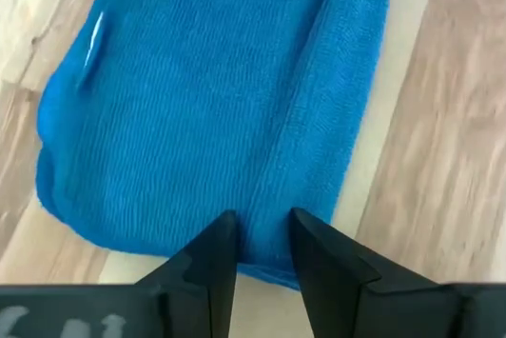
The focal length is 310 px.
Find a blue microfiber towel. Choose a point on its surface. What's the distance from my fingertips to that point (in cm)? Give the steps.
Where the fingertips would meet: pixel (261, 223), depth: about 11.0 cm
Blue microfiber towel: pixel (205, 95), depth: about 12.2 cm
Forward = object depth - fingertip depth = 12.2 - 11.0 = 1.2 cm
Right of the fingertips: about -2.1 cm
Down from the fingertips: about -4.8 cm
Distance = sqrt(forward^2 + right^2 + down^2) = sqrt(1.2^2 + (-2.1)^2 + (-4.8)^2) = 5.4 cm
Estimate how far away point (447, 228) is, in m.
0.112
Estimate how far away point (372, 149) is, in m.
0.120
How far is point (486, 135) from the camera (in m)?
0.117
